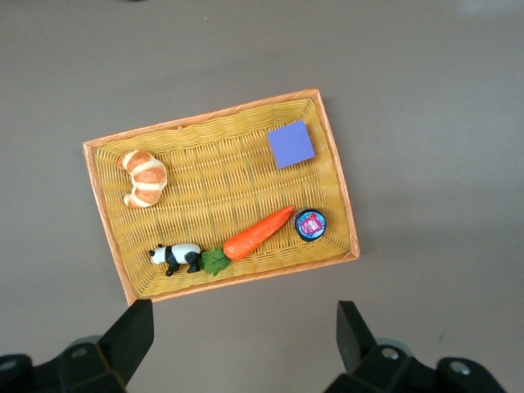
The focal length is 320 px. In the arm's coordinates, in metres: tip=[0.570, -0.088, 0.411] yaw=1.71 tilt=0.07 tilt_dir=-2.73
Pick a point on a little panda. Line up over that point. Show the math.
Little panda: at (178, 254)
Where the gripper would land: (263, 231)
Gap right in the picture ~ -0.146 m
Gap up in the picture ~ -0.037 m
Picture right, in the arm's axes = (cos(yaw), sin(yaw)) = (cos(1.71), sin(1.71)) = (-0.139, 0.990)
Picture up, in the arm's axes = (-sin(yaw), cos(yaw)) = (-0.990, -0.139)
Move = gap right * picture right + gap up * picture up = -0.146 * (-0.139, 0.990) + (-0.037) * (-0.990, -0.139) = (0.057, -0.139) m
Target = tip + move = (0.570, -0.088) + (0.057, -0.139) = (0.627, -0.227) m
Distance to move = sqrt(0.057**2 + (-0.139)**2) = 0.150 m
Lined up before the move (within 0.02 m)? 0.150 >= 0.02, so no
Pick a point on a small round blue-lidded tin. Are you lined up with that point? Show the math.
Small round blue-lidded tin: at (309, 221)
Where the gripper would land: (263, 231)
Gap right in the picture ~ 0.073 m
Gap up in the picture ~ 0.020 m
Picture right, in the arm's axes = (cos(yaw), sin(yaw)) = (cos(1.71), sin(1.71)) = (-0.139, 0.990)
Picture up, in the arm's axes = (-sin(yaw), cos(yaw)) = (-0.990, -0.139)
Move = gap right * picture right + gap up * picture up = 0.073 * (-0.139, 0.990) + 0.020 * (-0.990, -0.139) = (-0.030, 0.069) m
Target = tip + move = (0.570, -0.088) + (-0.030, 0.069) = (0.540, -0.019) m
Distance to move = sqrt((-0.030)**2 + 0.069**2) = 0.075 m
Lined up (within 0.02 m)? 0.075 >= 0.02, so no
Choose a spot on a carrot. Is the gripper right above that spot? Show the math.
Carrot: at (242, 243)
Where the gripper would land: (263, 231)
Gap right in the picture ~ -0.035 m
Gap up in the picture ~ -0.020 m
Picture right, in the arm's axes = (cos(yaw), sin(yaw)) = (cos(1.71), sin(1.71)) = (-0.139, 0.990)
Picture up, in the arm's axes = (-sin(yaw), cos(yaw)) = (-0.990, -0.139)
Move = gap right * picture right + gap up * picture up = -0.035 * (-0.139, 0.990) + (-0.020) * (-0.990, -0.139) = (0.025, -0.032) m
Target = tip + move = (0.570, -0.088) + (0.025, -0.032) = (0.595, -0.120) m
Distance to move = sqrt(0.025**2 + (-0.032)**2) = 0.041 m
Lined up (within 0.02 m)? 0.041 >= 0.02, so no
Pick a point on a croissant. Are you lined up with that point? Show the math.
Croissant: at (148, 172)
Where the gripper would land: (263, 231)
Gap right in the picture ~ -0.187 m
Gap up in the picture ~ 0.103 m
Picture right, in the arm's axes = (cos(yaw), sin(yaw)) = (cos(1.71), sin(1.71)) = (-0.139, 0.990)
Picture up, in the arm's axes = (-sin(yaw), cos(yaw)) = (-0.990, -0.139)
Move = gap right * picture right + gap up * picture up = -0.187 * (-0.139, 0.990) + 0.103 * (-0.990, -0.139) = (-0.076, -0.199) m
Target = tip + move = (0.570, -0.088) + (-0.076, -0.199) = (0.494, -0.287) m
Distance to move = sqrt((-0.076)**2 + (-0.199)**2) = 0.213 m
Lined up (within 0.02 m)? 0.213 >= 0.02, so no
